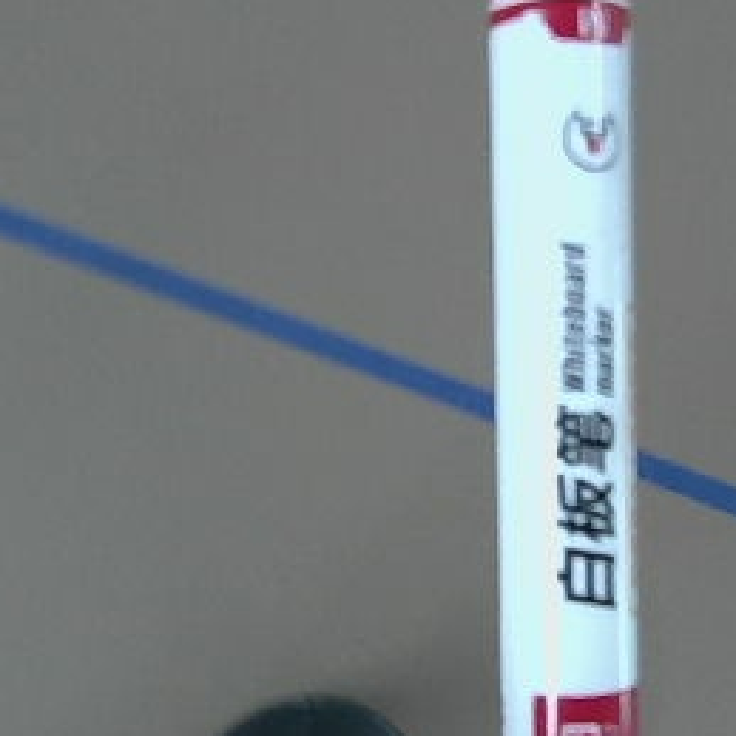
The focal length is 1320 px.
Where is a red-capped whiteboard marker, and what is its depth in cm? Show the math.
Location: (564, 163)
Edge pixels: (497, 493), (633, 490)
Size in the image = √((633 − 497)² + (493 − 490)²) = 136 px
True size ≈ 1.5 cm
Depth = focal length × true size / size in the image = 1320 × 1.5 / 136 = 14.6 cm
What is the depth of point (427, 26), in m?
0.47
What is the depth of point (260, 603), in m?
0.47
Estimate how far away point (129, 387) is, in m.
0.46
